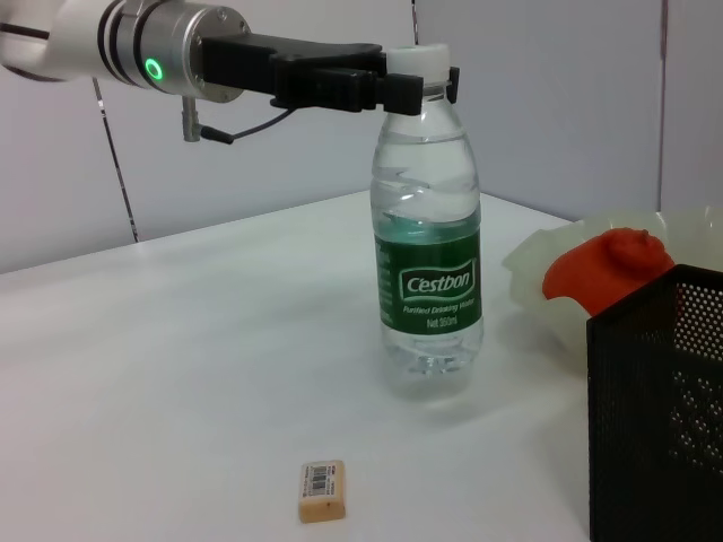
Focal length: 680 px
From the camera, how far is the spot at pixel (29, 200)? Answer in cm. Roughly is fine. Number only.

81

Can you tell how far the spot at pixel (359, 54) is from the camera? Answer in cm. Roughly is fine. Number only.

37

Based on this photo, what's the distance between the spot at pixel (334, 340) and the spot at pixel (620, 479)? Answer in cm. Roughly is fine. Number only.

28

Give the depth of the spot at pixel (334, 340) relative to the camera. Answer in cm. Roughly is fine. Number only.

53

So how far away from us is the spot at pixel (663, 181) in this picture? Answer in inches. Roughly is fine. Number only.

24

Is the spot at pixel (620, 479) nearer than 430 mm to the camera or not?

Yes

